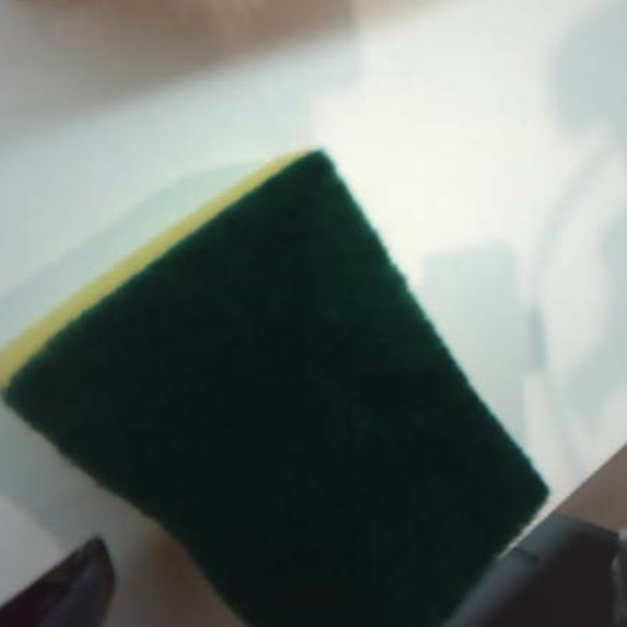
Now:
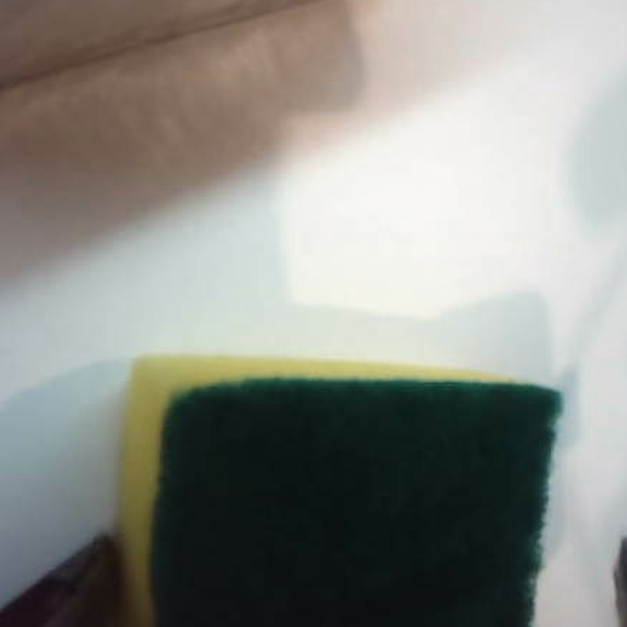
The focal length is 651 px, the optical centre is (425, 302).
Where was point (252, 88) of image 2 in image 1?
[275, 13]
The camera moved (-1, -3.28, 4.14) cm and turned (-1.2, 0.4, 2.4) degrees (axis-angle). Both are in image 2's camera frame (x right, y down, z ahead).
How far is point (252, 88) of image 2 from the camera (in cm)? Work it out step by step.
Match in image 1: (275, 13)
Lens distortion: small
With the camera's turn undone = (275, 13) rotated by (1.2, -0.4, -2.4) degrees = (256, 3)
Disparity in y = 3 − 88 = -85 px
Pixels from centre = 3 − 302 = -299 px
Depth = (focal length × move down − pixels from centre × move ahead) ÷ disparity = (651 × (-3.28) − (-299) × 4.14) ÷ (-85) = (-2135.28 − (-1237.86)) ÷ (-85) = -897.42 ÷ (-85) = 10.6 cm
